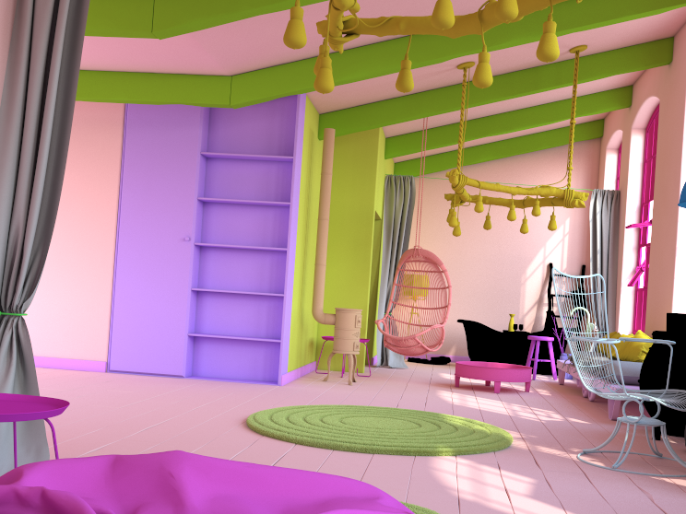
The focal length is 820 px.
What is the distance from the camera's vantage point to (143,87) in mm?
7819

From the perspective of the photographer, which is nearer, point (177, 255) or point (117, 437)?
point (117, 437)

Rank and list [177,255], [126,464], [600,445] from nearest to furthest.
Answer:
[126,464] → [600,445] → [177,255]

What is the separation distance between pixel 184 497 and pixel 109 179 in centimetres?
708

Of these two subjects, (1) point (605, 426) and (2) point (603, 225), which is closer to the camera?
(1) point (605, 426)

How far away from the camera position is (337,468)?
4.44 m

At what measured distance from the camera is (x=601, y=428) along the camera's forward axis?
6.66 m

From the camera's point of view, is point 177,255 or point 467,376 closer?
point 177,255

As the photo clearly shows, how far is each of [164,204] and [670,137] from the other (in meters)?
5.54

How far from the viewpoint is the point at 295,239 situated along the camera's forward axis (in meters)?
8.64

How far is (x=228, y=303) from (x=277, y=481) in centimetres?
659

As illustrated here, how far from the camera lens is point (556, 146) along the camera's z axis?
1343cm

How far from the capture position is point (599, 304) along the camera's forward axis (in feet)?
37.2

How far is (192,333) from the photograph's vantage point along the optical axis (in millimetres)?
8455

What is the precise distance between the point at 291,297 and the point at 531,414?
2.78 m

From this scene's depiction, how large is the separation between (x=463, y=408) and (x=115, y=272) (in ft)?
12.7

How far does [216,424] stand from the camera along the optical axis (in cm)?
567

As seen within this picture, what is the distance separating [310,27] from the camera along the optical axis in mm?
6884

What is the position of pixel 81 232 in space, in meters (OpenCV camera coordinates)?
(-2.73, -0.25, 8.65)

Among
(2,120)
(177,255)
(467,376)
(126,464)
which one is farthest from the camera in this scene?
(467,376)

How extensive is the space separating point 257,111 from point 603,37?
3757 mm

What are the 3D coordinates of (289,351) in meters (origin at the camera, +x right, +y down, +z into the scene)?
(-0.57, 1.00, 8.64)

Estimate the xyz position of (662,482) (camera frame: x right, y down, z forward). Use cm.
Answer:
(184, 130, 460)
